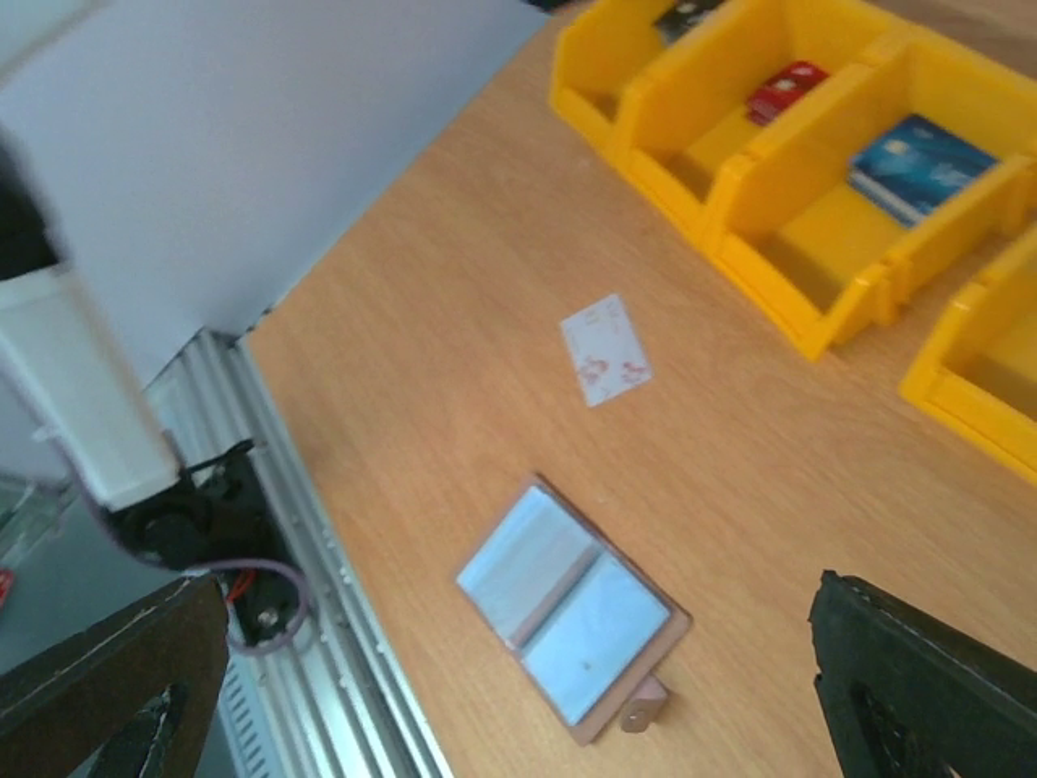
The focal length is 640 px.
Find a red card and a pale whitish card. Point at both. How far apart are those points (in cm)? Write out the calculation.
Red card: pixel (801, 76), depth ≈ 49.7 cm
Pale whitish card: pixel (610, 360), depth ≈ 49.6 cm
Gap across the image ≈ 27.1 cm
Depth gap = 49.7 − 49.6 = 0.1 cm
Distance = √(gap across the image² + depth gap²) = √(27.1² + 0.1²) = 27.1 cm
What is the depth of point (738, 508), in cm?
40.8
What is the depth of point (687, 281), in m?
0.489
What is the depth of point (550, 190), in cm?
59.7
